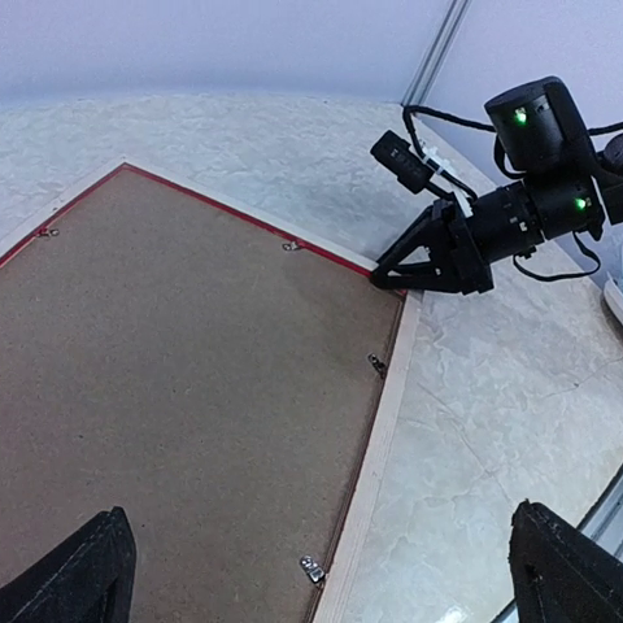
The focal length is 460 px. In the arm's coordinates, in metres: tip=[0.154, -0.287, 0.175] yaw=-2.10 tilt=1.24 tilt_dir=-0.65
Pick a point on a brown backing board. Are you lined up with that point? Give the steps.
Brown backing board: at (161, 364)
Where the gripper would land, going straight down: (218, 609)
Gap right in the image ≈ -0.054 m
Gap up in the image ≈ 0.157 m
Image right, in the arm's axes = (cos(yaw), sin(yaw)) = (cos(-2.10), sin(-2.10)) = (-0.505, -0.863)
Image up, in the arm's axes = (-sin(yaw), cos(yaw)) = (0.863, -0.505)
Move = gap right · image right + gap up · image up = -0.054 · (-0.505, -0.863) + 0.157 · (0.863, -0.505) = (0.163, -0.033) m
Goal = tip + move = (0.154, -0.287) + (0.163, -0.033) = (0.317, -0.320) m
Distance to move = √(0.163² + (-0.033)²) = 0.166 m
Lined up (within 0.02 m)? 0.166 ≥ 0.02, so no
